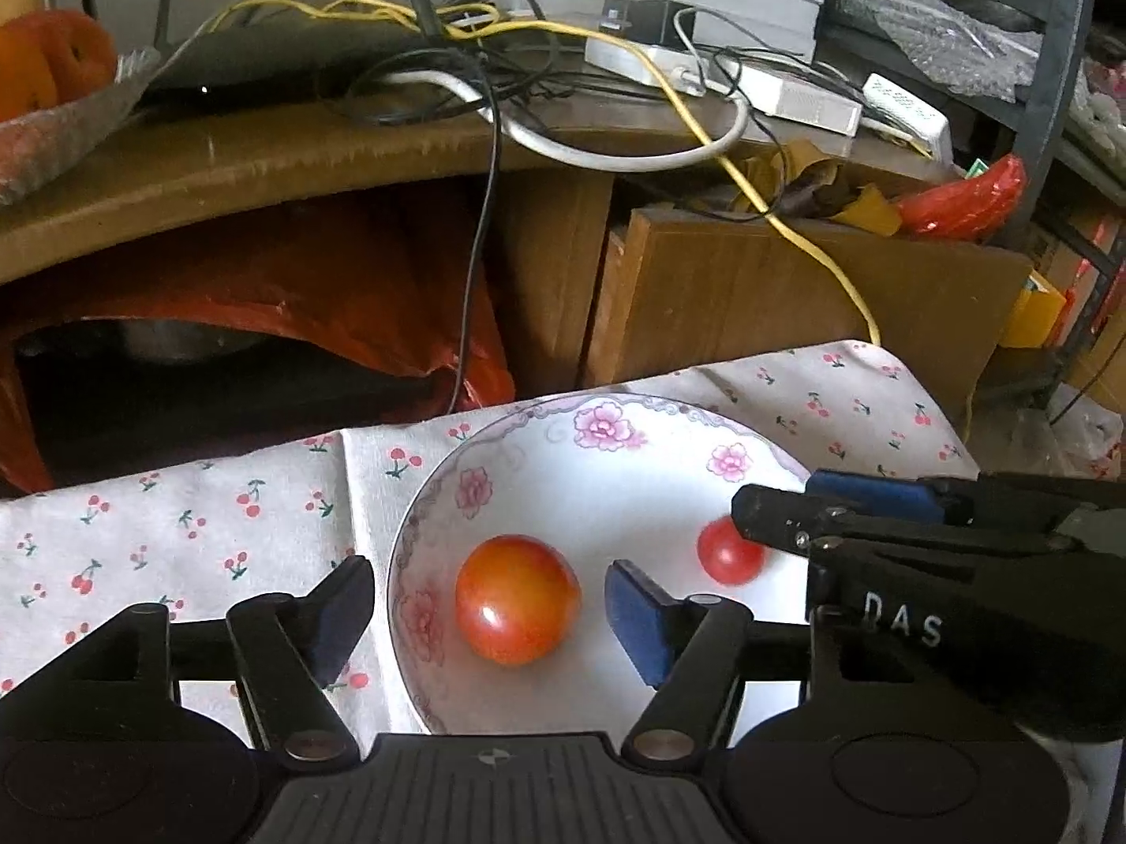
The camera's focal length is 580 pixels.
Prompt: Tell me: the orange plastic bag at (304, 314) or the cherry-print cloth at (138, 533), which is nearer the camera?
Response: cherry-print cloth

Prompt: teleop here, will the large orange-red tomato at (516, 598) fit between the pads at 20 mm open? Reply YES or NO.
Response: NO

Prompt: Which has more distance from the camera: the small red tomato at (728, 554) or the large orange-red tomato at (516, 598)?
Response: small red tomato

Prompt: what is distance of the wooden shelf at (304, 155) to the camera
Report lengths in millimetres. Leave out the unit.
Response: 220

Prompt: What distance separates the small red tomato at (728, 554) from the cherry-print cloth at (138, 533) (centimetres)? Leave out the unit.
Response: 25.9

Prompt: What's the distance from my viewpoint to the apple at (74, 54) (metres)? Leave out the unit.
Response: 0.203

